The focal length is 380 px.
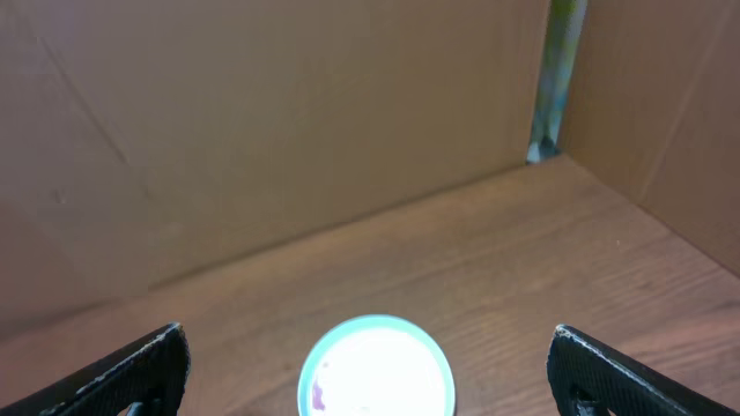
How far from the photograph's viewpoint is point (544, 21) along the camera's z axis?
57.1cm

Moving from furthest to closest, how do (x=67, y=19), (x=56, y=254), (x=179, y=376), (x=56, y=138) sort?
1. (x=56, y=254)
2. (x=56, y=138)
3. (x=67, y=19)
4. (x=179, y=376)

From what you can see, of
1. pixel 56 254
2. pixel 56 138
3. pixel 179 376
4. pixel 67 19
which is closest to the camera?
pixel 179 376

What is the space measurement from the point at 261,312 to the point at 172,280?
0.680ft

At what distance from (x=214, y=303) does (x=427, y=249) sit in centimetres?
36.9

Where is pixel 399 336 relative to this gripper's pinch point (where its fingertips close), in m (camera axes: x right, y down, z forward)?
(0.045, 0.141, 0.412)

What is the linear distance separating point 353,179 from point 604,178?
1.507ft

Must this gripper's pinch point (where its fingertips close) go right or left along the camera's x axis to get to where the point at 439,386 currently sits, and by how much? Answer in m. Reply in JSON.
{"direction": "right", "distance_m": 0.089}

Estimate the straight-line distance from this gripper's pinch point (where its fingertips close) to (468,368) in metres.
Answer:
0.439

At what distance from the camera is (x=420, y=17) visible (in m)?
0.511

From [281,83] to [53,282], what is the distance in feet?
1.640

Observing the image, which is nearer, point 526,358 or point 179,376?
point 179,376

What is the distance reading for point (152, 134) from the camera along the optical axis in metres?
0.502

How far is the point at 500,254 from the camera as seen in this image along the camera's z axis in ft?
1.975

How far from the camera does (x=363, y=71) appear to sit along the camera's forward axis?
1.758ft

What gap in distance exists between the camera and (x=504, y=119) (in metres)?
0.675

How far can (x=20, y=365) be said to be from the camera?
1.953ft

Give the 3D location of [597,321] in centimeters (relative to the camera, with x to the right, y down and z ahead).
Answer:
(30.6, 15.3, 49.3)

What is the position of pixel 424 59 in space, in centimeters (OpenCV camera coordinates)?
(8.6, -21.8, 55.4)

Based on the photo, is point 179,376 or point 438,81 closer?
point 179,376

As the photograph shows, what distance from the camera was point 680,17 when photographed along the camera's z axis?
18.68 inches

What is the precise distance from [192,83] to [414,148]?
35.8 centimetres

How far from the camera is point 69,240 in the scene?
56.5 centimetres

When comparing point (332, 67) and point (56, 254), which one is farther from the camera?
point (56, 254)

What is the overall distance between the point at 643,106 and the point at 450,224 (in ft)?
1.128

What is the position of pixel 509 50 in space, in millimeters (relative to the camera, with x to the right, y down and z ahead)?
(224, -245, 585)

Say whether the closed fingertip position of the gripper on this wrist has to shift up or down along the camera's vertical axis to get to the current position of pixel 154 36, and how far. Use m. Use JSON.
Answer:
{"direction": "up", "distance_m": 0.232}
